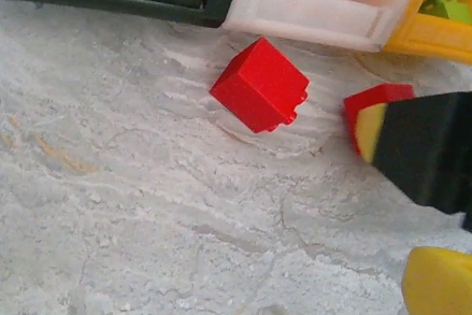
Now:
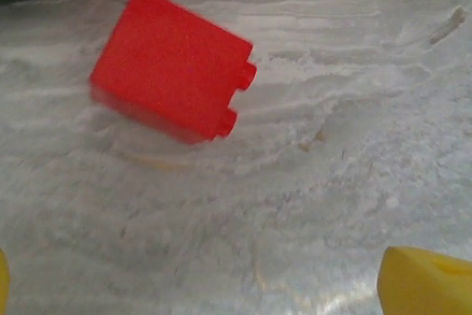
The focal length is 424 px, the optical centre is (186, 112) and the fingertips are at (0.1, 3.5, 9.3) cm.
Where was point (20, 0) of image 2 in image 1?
[206, 26]
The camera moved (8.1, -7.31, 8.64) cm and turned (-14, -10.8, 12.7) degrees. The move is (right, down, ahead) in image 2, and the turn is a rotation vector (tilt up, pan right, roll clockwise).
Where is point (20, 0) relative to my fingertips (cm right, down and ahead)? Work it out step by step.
In image 1: (206, 26)
Lens distortion: small
Corrected for the turn = (206, 26) rotated by (14, 10.8, -12.7) degrees = (259, -105)
Shift in x = 259 - 20 = 239 px
Pixels from centre = 259 - 186 = 73 px
Depth = (focal length * move right - pixels from centre * move ahead) / shift = (424 * 8.1 - 73 * 8.64) / 239 = (3434.4 - 630.72) / 239 = 2803.68 / 239 = 11.7 cm
Right of the camera = (x - centre x) * depth / focal length = (20 - 186) * 11.7 / 424 = -4.6 cm
Down from the camera = (y - centre y) * depth / focal length = (0 - 112) * 11.7 / 424 = -3.1 cm
Offset = (right, down, depth) - fingertips = (-4.6, -3.1, 11.7) - (0.1, 3.5, 9.3) = (-4.7, -6.6, 2.4) cm
Would the fingertips close on that exact spot? no
